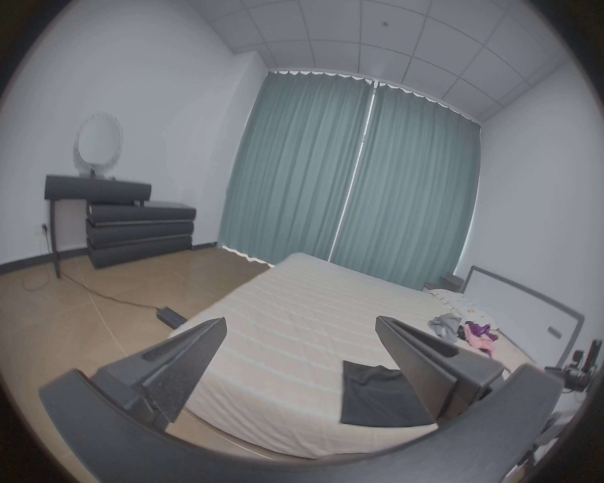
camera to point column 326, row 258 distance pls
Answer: 197 cm.
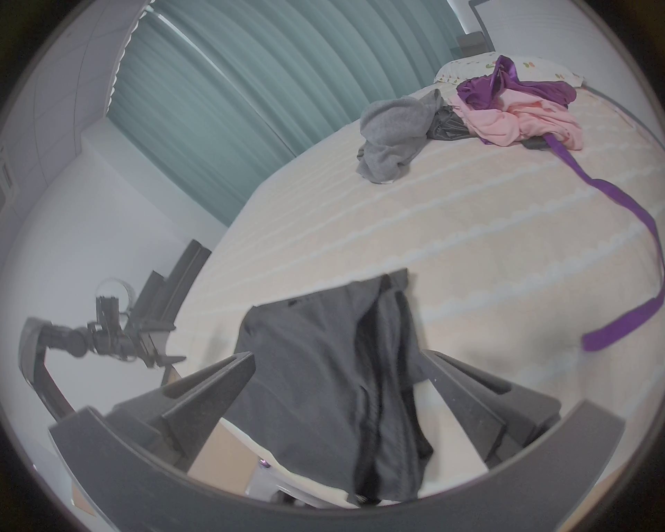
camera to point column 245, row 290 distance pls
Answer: 42 cm.
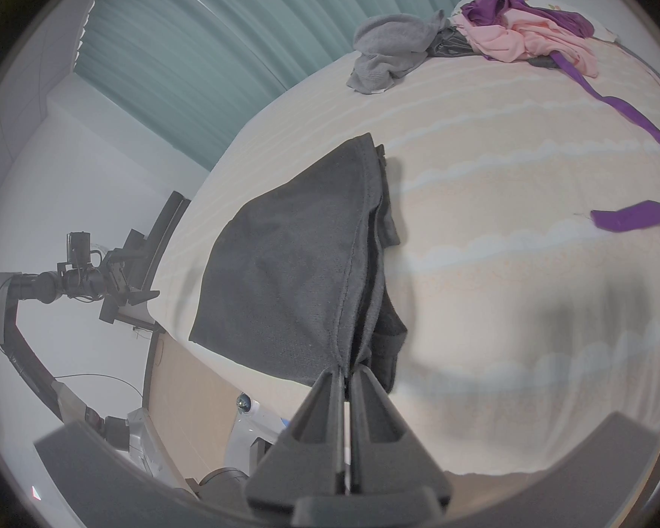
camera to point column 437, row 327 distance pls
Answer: 10 cm.
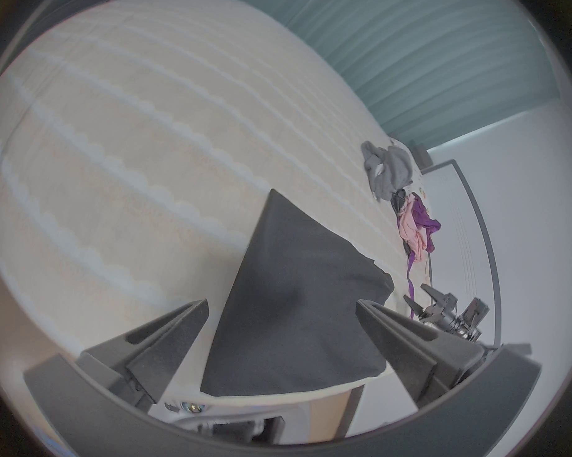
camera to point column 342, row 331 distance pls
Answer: 20 cm.
